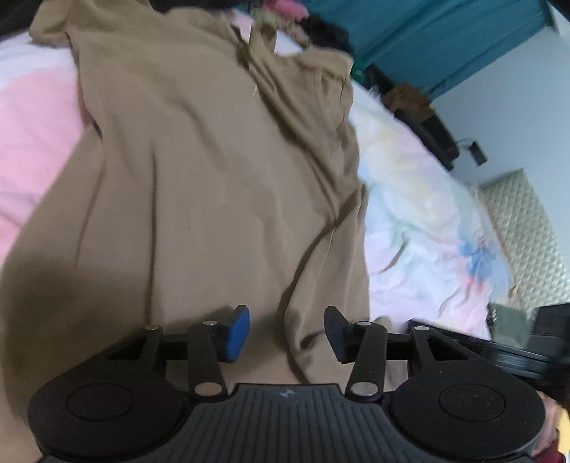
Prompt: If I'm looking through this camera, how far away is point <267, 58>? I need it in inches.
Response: 11.0 in from the camera.

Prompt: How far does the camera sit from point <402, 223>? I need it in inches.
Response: Approximately 17.0 in.

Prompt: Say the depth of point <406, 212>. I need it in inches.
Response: The camera is 18.7 in from point <406, 212>.

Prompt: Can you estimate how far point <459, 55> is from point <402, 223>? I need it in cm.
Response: Estimated: 201.5 cm.

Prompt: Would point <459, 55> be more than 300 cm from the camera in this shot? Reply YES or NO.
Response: NO

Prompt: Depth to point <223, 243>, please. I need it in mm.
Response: Looks like 192 mm.

